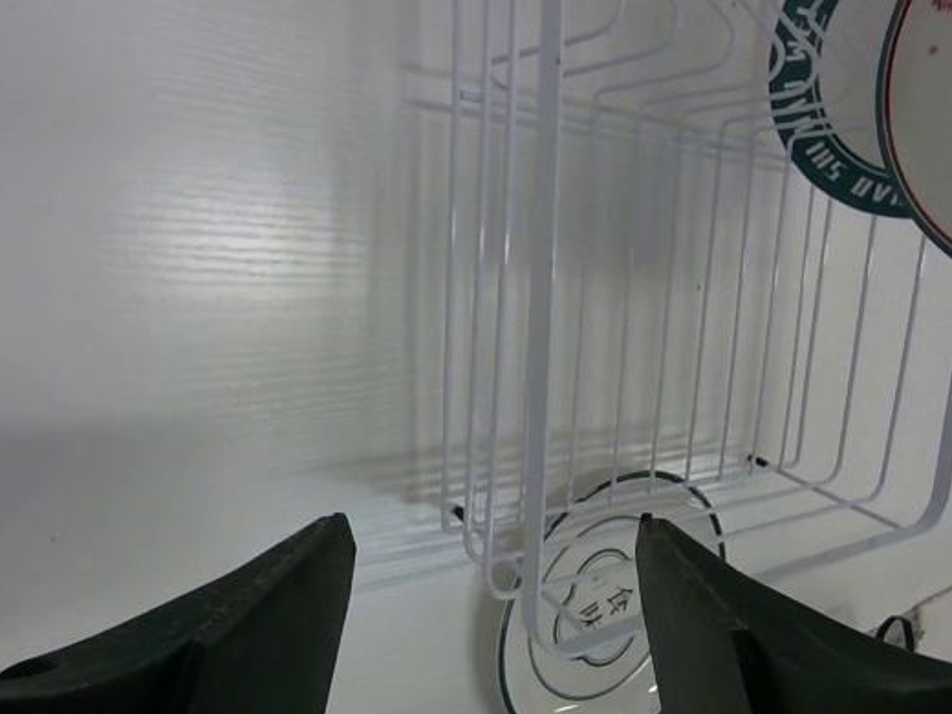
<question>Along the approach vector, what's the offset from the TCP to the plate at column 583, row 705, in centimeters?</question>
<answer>8cm</answer>
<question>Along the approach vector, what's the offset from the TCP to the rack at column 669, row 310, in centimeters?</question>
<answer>25cm</answer>
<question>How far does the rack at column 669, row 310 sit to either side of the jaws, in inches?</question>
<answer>right 4in</answer>
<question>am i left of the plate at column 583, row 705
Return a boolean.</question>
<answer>true</answer>
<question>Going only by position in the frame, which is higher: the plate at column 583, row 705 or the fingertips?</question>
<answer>the fingertips</answer>
